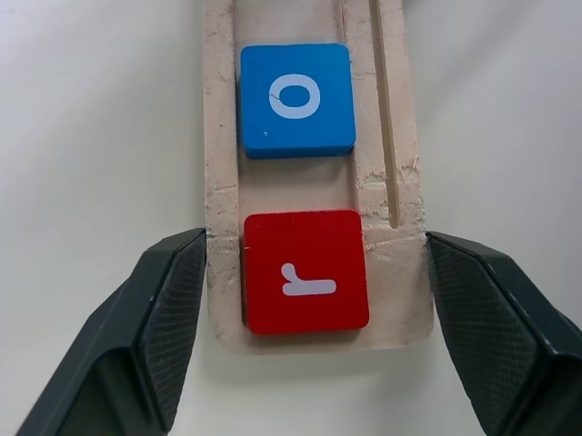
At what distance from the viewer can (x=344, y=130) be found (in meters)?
0.101

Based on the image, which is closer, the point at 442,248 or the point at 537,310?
the point at 537,310

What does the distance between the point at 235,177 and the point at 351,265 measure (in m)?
0.042

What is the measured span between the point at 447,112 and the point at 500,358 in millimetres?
86

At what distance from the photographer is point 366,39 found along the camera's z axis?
116 mm

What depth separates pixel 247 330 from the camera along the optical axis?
97 mm

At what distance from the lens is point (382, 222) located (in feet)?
0.343

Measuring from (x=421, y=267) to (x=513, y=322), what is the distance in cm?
3.8

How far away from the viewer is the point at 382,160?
0.352 ft

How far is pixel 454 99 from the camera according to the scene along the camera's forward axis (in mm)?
123

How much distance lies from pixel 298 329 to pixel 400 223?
42mm

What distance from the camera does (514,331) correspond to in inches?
2.50

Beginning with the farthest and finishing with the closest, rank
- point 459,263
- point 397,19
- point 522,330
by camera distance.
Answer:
point 397,19 → point 459,263 → point 522,330

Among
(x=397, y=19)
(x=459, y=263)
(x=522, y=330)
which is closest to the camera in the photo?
(x=522, y=330)

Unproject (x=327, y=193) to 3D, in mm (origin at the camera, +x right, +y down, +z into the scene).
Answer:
(11, -8, 106)

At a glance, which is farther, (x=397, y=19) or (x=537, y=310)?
(x=397, y=19)

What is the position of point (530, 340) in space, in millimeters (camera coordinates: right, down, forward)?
(41, 21, 60)

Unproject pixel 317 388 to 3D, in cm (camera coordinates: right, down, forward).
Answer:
(0.8, 5.1, 10.7)

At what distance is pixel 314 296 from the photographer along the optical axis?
92 millimetres

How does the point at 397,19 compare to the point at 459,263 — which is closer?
the point at 459,263

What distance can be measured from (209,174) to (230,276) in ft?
0.102

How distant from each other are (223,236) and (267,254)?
16 millimetres

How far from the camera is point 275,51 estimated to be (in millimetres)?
107
